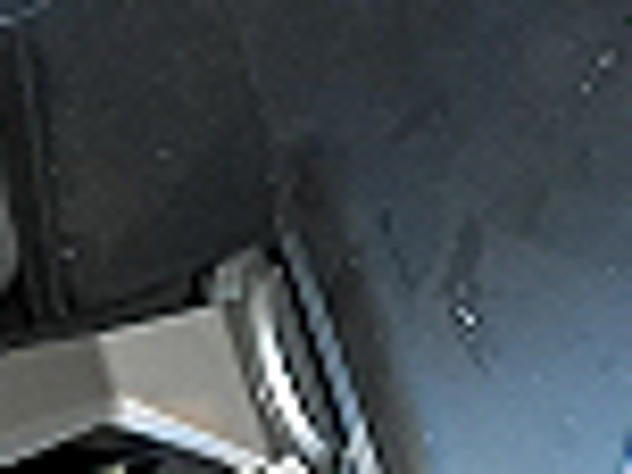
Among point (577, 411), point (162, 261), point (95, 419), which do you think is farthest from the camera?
point (162, 261)

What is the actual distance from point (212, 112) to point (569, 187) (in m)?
0.237

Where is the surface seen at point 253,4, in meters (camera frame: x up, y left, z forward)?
(0.143, 0.038, 0.457)

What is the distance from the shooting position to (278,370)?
0.337 m

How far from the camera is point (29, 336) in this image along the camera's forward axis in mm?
390

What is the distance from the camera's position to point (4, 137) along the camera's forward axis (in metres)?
0.514

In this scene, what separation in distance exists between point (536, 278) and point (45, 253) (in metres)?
0.325

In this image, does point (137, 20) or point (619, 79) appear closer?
point (619, 79)

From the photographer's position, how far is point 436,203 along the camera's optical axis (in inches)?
15.86

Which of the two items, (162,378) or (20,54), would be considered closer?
(162,378)

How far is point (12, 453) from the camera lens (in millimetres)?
210

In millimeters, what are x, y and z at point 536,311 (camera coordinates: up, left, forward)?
(-40, -116, 379)

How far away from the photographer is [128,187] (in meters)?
0.501

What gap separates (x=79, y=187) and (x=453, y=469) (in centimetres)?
31.8

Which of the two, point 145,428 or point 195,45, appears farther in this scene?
point 195,45

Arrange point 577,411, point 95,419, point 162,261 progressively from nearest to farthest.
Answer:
point 95,419, point 577,411, point 162,261

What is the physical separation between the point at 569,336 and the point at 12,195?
1.217ft

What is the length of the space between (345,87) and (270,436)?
20.9 centimetres

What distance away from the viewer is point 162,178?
0.493m

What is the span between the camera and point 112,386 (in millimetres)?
258

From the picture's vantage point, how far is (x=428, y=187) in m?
0.406

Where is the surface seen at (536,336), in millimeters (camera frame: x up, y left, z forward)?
(-53, -116, 377)

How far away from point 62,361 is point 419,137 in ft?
0.794
